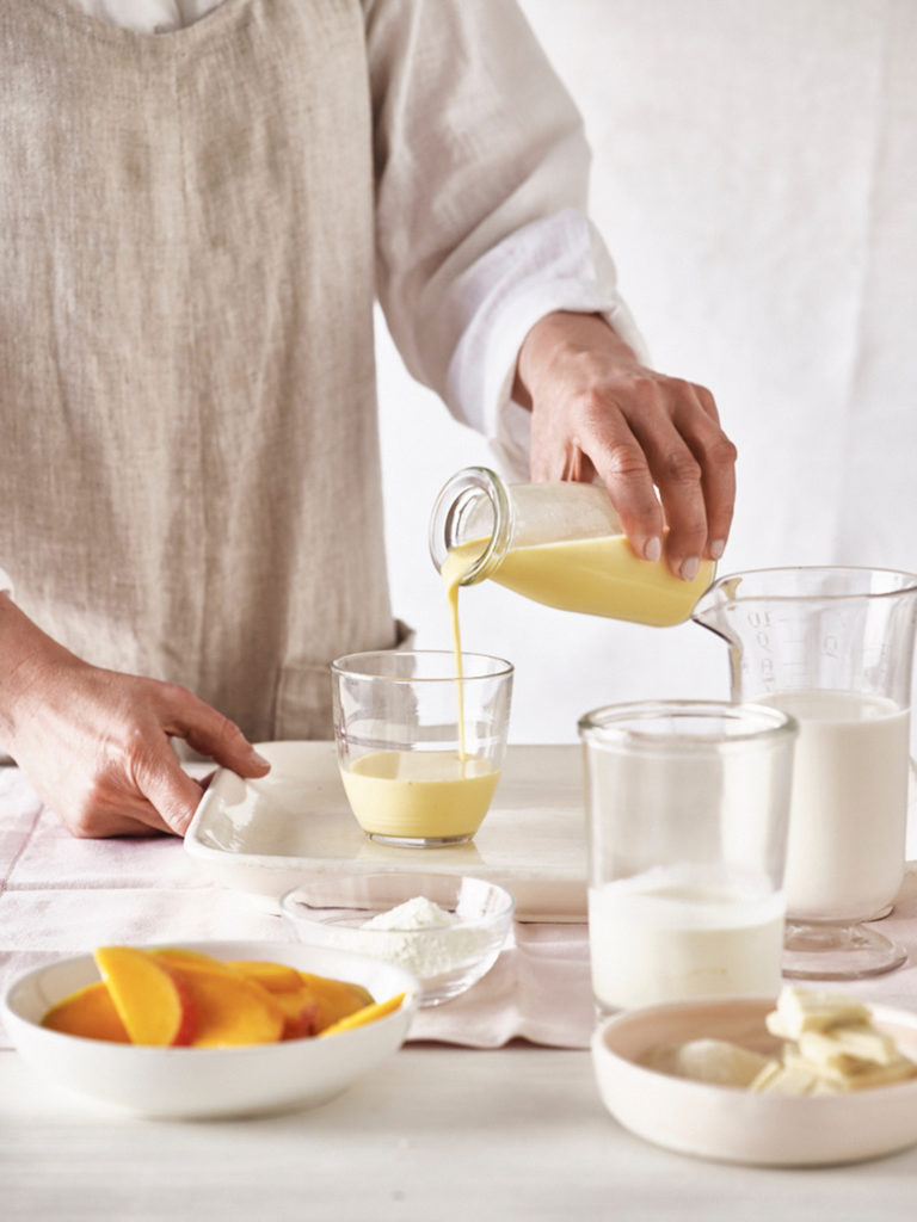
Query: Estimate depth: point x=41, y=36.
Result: ~1.42 meters
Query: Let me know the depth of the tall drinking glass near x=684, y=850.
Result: ~0.86 meters
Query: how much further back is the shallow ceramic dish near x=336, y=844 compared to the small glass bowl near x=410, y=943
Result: ~0.27 meters
